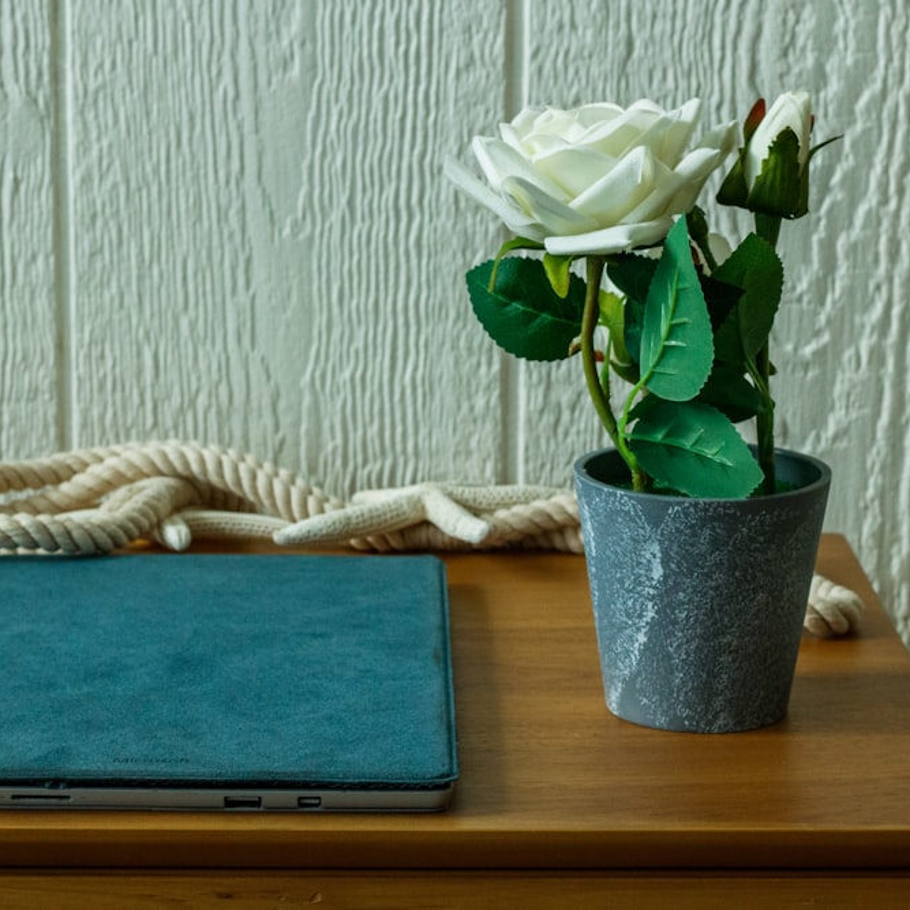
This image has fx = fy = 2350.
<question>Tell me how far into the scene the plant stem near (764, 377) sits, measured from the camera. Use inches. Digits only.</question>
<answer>33.7</answer>
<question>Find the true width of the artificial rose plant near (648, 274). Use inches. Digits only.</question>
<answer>5.8</answer>
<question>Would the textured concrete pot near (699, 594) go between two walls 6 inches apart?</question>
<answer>yep</answer>
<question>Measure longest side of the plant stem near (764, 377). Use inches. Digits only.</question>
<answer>4.0</answer>
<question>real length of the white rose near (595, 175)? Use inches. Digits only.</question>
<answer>3.8</answer>
